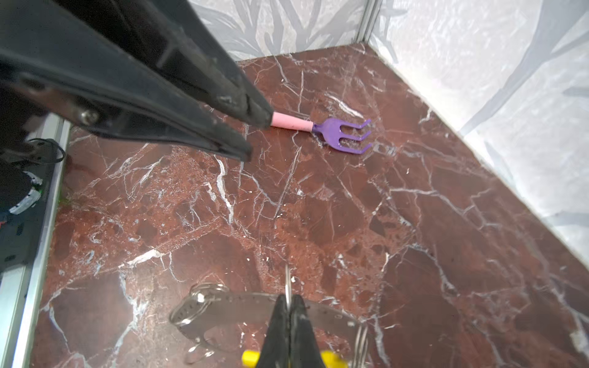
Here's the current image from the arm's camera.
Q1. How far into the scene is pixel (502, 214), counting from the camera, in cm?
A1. 34.2cm

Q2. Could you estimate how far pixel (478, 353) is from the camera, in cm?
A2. 24.6cm

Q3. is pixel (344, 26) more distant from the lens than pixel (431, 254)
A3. Yes

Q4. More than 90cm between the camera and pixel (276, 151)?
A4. No

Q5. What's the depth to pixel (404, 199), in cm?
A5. 34.4cm

